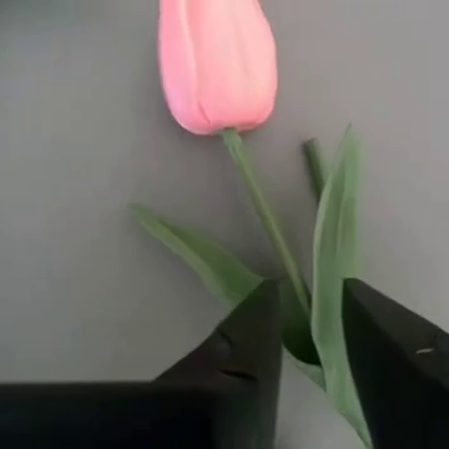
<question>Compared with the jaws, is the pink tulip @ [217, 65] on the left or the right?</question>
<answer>For the pink tulip @ [217, 65], it's left.</answer>
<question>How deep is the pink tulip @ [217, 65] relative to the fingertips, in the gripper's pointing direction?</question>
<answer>I'd say 0.022 m.</answer>
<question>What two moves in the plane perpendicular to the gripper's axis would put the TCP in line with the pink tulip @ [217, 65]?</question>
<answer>Move the gripper 0.025 m left and 0.058 m up.</answer>
